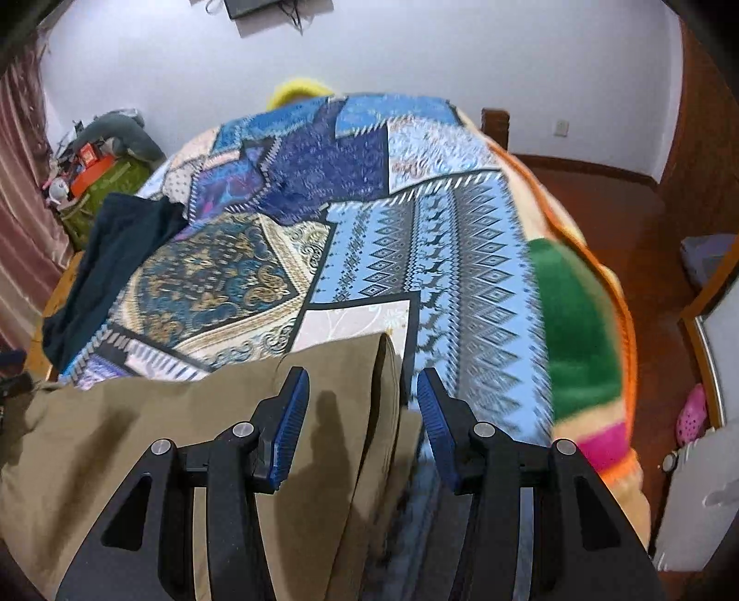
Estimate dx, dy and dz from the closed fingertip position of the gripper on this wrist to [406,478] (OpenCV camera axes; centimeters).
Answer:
(2.1, 4.6, -1.1)

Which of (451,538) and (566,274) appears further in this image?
(566,274)

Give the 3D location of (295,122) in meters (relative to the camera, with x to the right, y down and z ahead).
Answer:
(-0.121, -0.344, 0.443)

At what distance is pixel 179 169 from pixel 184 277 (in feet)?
1.398

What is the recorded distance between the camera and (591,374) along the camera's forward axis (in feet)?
0.421

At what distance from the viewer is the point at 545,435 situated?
0.365 ft

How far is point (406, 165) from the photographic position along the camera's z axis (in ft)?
0.961

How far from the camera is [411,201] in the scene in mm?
268

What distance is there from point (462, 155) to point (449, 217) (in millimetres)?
96

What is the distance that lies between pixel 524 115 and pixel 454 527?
59.75 inches

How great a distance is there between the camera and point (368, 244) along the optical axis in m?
0.256

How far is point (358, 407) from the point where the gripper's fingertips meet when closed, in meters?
0.011

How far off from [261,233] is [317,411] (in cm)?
21.5

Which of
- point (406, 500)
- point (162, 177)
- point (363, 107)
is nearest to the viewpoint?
point (406, 500)

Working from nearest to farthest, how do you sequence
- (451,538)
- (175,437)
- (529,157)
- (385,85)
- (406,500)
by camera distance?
(451,538) < (406,500) < (175,437) < (385,85) < (529,157)

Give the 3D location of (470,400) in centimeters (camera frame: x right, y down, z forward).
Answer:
(6.0, 5.1, 14.1)

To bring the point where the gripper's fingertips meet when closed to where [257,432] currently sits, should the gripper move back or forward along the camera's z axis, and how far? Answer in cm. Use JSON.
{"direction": "back", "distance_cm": 5.6}

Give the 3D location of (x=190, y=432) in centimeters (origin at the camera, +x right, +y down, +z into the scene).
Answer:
(-11.5, 8.5, 15.5)

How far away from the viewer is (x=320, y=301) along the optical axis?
0.783 ft

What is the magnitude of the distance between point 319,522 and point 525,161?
1.602 meters

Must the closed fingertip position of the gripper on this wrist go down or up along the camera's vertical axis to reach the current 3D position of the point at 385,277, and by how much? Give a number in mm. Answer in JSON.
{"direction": "up", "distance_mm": 60}

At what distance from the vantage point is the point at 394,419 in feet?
0.429

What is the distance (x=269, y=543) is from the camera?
84 millimetres

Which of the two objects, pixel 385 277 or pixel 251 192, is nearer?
pixel 385 277

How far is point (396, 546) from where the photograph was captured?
0.099 m

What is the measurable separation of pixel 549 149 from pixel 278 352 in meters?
1.607

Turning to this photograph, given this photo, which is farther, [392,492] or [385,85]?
[385,85]
